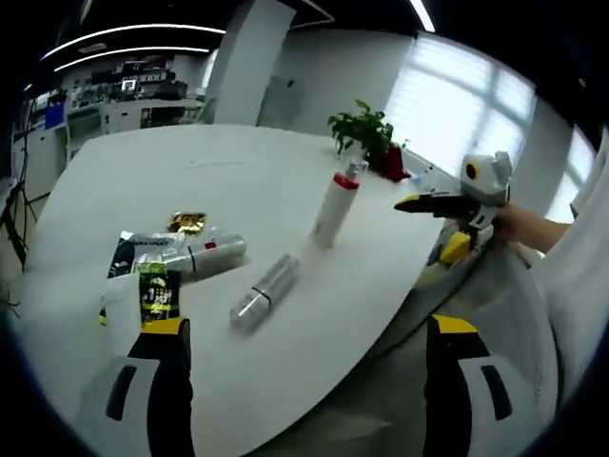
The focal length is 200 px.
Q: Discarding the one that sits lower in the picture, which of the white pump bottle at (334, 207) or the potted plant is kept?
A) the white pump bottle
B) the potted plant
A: B) the potted plant
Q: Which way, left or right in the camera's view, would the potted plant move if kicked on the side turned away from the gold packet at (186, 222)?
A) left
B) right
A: A) left
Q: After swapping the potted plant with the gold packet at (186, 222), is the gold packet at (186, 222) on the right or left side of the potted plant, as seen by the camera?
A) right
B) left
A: A) right
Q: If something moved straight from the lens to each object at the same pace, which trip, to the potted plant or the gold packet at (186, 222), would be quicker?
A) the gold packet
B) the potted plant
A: A) the gold packet
